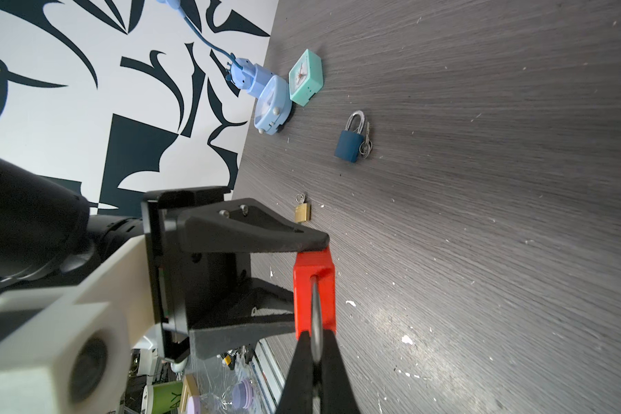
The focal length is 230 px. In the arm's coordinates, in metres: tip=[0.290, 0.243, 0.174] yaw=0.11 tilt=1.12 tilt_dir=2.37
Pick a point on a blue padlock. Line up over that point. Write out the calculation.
Blue padlock: at (348, 145)
Going straight down, the gripper lands at: (469, 313)
Offset right in the picture ≈ -0.101 m
Offset up in the picture ≈ 0.186 m
Picture right, in the arm's axes = (cos(yaw), sin(yaw)) = (cos(0.11), sin(0.11)) = (0.994, 0.110)
Picture up, in the arm's axes = (-sin(yaw), cos(yaw)) = (-0.110, 0.994)
Move = offset right × picture right + offset up × picture up = -0.101 × (0.994, 0.110) + 0.186 × (-0.110, 0.994) = (-0.121, 0.174) m
Target = tip + move = (0.290, 0.243) + (-0.121, 0.174) = (0.169, 0.417) m
Distance to move = √((-0.121)² + 0.174²) = 0.212 m
Lined up before the move (within 0.02 m)? 0.212 ≥ 0.02, so no
